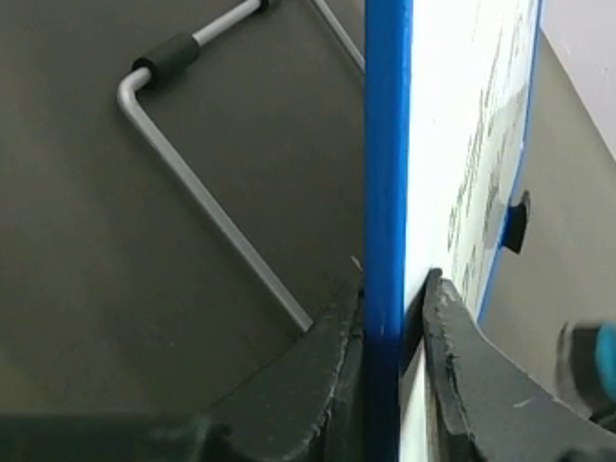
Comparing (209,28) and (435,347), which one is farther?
(209,28)

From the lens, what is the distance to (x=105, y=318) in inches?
7.22

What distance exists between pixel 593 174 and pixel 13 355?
579mm

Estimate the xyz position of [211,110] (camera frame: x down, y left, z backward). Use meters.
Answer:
(-0.041, 0.032, -0.244)

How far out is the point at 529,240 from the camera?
1.424 ft

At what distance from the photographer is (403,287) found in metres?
0.113

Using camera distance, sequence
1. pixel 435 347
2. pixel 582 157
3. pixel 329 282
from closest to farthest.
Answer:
pixel 435 347 → pixel 329 282 → pixel 582 157

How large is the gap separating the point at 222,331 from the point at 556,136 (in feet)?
1.492

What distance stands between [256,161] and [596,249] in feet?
1.271

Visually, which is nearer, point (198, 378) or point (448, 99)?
point (448, 99)

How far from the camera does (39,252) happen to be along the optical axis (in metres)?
0.177

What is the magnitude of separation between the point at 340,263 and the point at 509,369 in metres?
0.170

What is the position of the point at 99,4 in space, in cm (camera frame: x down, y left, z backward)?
(-6.9, 6.3, -22.3)

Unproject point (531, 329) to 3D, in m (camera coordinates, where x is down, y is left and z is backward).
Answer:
(0.054, -0.123, -0.384)

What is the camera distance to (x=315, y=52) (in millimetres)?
315

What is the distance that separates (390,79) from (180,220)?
129mm

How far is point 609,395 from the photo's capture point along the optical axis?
273 mm

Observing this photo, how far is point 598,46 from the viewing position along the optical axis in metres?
0.704

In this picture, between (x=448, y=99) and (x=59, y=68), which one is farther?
(x=59, y=68)

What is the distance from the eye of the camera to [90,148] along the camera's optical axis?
0.200 meters

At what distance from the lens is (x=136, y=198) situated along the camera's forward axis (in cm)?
20.6

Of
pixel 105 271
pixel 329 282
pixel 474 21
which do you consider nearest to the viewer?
pixel 474 21
